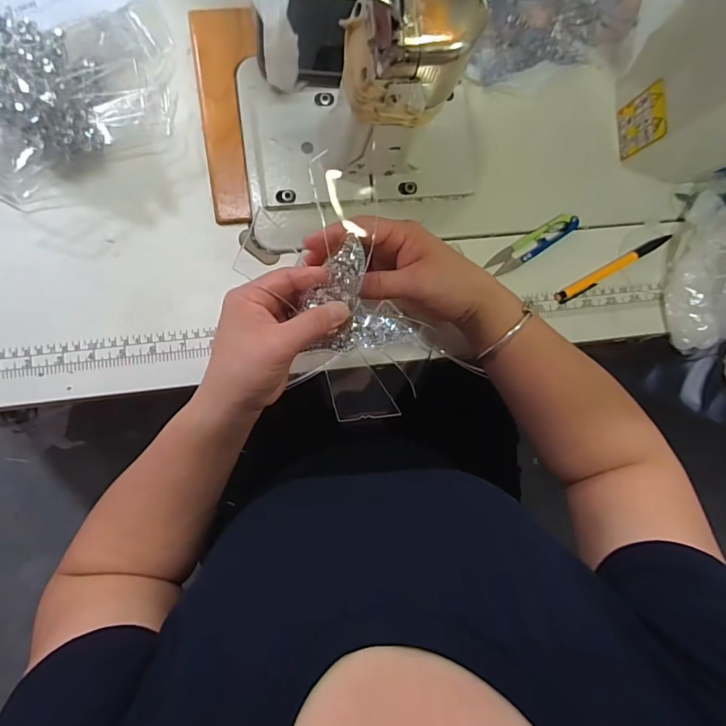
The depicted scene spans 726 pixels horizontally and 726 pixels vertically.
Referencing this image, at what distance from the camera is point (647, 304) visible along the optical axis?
1.469ft

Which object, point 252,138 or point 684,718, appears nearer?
point 684,718

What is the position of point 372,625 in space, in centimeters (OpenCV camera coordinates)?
(0.5, 13.3, 22.6)

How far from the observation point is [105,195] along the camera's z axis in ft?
1.327

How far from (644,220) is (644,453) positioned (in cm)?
25.7

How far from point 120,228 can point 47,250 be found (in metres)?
0.065

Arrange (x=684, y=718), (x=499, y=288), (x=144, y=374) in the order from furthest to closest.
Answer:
(x=144, y=374)
(x=499, y=288)
(x=684, y=718)

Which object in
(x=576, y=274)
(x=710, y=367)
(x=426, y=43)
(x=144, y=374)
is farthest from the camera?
(x=710, y=367)

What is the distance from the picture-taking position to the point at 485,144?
0.432m

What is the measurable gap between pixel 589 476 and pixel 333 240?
0.271 meters

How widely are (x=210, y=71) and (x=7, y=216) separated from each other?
22.1 cm

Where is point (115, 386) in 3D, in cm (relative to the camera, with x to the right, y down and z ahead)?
(-21.7, 2.1, 39.4)

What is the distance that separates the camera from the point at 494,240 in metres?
0.439

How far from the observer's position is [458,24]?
0.827 feet

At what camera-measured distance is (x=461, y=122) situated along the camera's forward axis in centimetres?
42.9

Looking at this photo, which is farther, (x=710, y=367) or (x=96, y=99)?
(x=710, y=367)

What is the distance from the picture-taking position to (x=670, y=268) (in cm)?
44.6

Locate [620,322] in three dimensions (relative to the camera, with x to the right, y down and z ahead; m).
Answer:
(0.256, -0.040, 0.446)

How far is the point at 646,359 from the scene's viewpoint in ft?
1.822

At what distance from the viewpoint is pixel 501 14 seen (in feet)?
1.363

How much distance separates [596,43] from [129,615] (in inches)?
24.18

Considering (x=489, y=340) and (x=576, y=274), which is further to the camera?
(x=576, y=274)

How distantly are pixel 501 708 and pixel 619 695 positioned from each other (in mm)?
55
